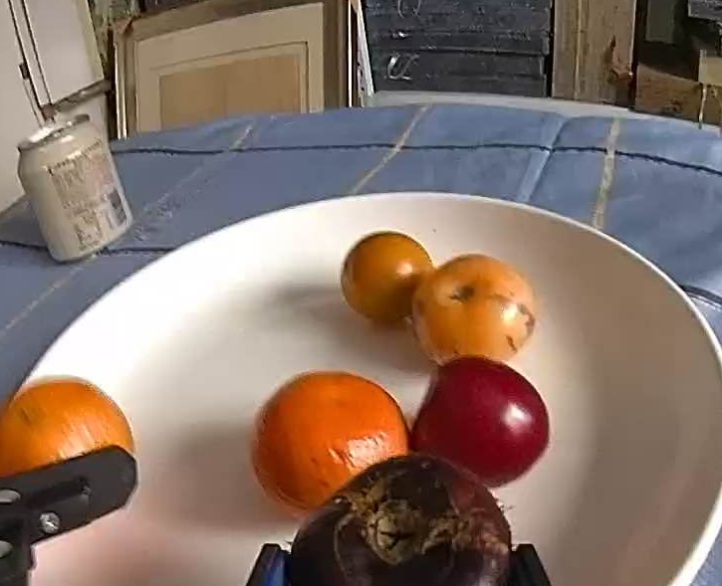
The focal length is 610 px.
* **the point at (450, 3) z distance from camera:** 116 cm.
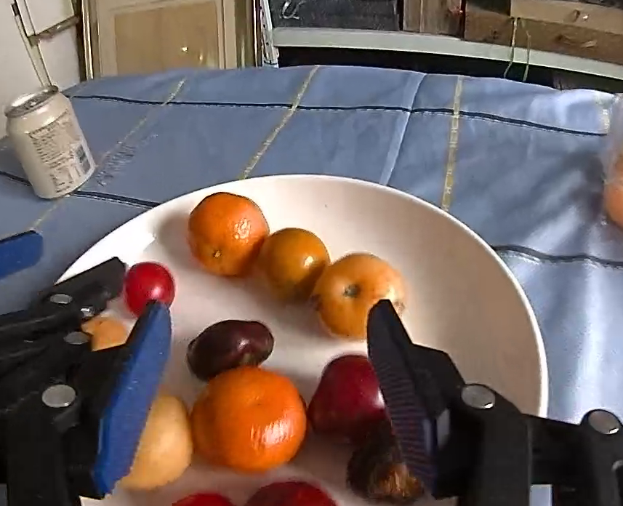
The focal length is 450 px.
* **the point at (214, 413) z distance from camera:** 16 cm.
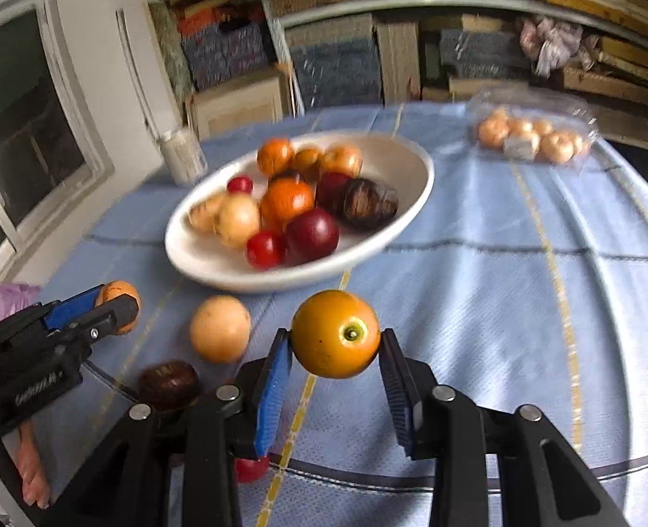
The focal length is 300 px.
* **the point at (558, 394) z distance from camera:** 11 cm.
